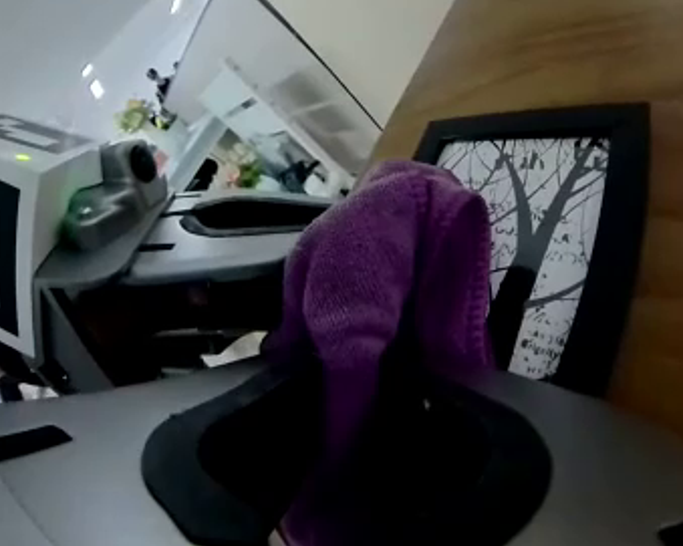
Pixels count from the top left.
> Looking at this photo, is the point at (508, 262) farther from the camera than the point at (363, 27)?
No
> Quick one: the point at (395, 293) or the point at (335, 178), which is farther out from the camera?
point at (335, 178)
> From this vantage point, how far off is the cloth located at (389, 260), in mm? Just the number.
101
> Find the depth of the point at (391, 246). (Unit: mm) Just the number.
101
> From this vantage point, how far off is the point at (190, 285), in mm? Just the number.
96
